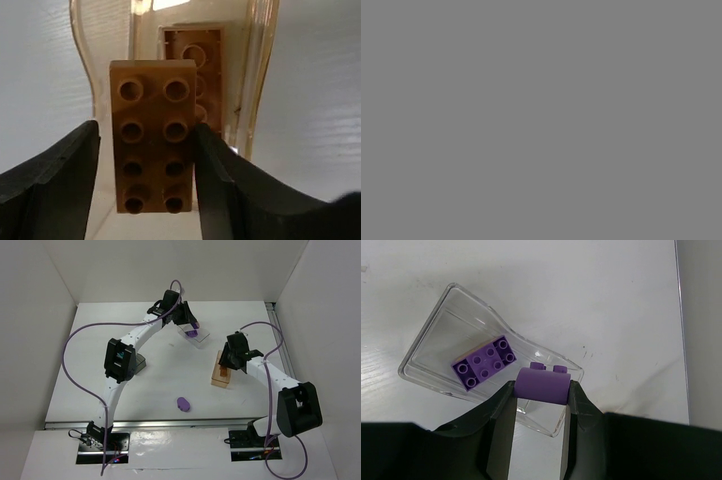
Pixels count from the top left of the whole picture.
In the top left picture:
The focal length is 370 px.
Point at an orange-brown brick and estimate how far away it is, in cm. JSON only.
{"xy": [154, 97], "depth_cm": 13.2}
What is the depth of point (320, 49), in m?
0.189
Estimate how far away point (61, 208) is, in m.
0.097
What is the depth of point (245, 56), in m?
0.198
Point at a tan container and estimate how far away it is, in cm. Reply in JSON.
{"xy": [85, 2], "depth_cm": 21.4}
